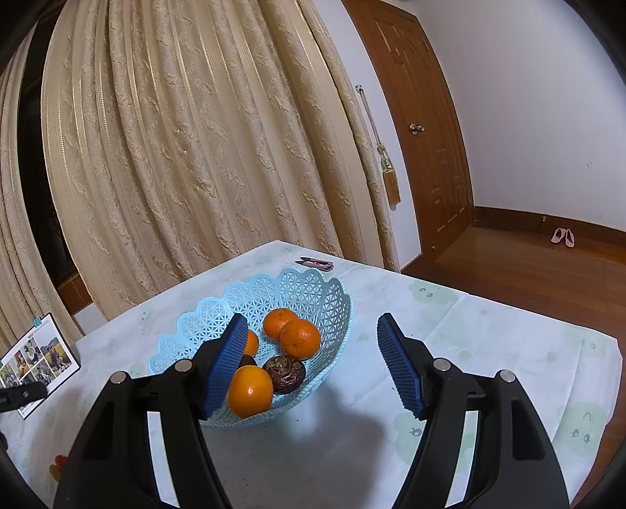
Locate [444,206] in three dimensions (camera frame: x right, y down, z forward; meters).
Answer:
(1.027, -0.388, 1.610)

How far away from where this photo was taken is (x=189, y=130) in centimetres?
57.4

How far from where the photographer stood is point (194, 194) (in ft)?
2.252

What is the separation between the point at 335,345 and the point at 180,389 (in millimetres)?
145

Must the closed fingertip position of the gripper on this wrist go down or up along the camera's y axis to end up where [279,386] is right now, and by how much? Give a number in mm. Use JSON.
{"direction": "down", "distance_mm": 71}

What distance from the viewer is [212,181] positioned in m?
0.653

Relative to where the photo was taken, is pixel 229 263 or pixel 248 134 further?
pixel 248 134

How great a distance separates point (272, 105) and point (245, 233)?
1.590 ft

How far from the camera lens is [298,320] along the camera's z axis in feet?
0.727

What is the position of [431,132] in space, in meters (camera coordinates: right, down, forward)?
(0.875, -0.902, 1.414)

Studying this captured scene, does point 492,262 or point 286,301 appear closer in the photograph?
point 286,301

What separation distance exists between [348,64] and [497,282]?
5.164ft

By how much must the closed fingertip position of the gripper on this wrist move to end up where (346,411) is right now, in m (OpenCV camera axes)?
(0.027, 0.082, 0.027)

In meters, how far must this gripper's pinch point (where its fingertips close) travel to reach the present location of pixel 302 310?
0.145

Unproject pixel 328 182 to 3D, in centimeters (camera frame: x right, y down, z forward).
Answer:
(6.9, -29.0, 91.2)

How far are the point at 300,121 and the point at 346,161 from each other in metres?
0.235

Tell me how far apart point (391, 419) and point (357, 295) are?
175 mm

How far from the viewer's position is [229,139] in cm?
74.0

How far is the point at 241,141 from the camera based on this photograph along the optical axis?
0.747m

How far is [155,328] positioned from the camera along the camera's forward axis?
14.83 inches

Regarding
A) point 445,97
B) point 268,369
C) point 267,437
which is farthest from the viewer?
point 445,97

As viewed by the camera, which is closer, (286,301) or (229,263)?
(286,301)

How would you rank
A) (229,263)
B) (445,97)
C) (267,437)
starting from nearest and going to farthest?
(267,437) → (229,263) → (445,97)

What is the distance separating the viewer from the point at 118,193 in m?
0.567

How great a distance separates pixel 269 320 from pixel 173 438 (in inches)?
8.12

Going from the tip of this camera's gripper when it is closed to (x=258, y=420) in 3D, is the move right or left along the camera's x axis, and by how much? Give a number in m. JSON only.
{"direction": "left", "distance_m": 0.033}

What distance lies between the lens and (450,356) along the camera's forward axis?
0.165 m
